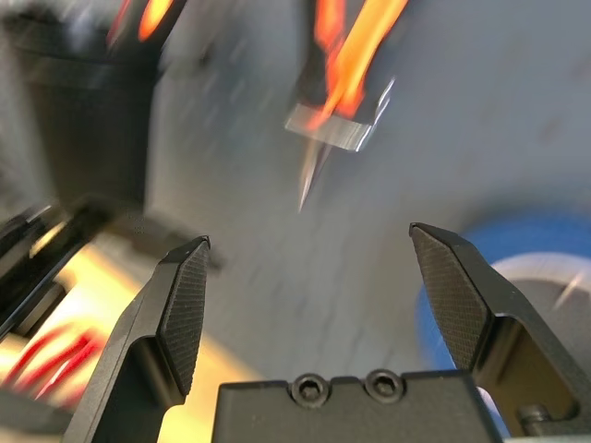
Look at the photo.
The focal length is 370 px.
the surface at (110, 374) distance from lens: 7 cm
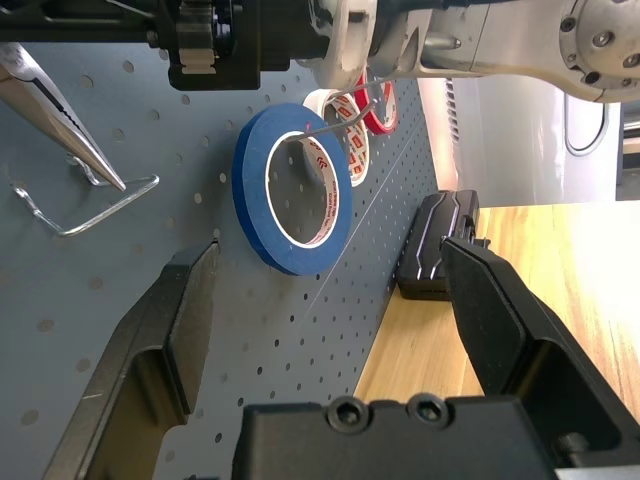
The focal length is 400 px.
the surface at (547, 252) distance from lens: 47 cm
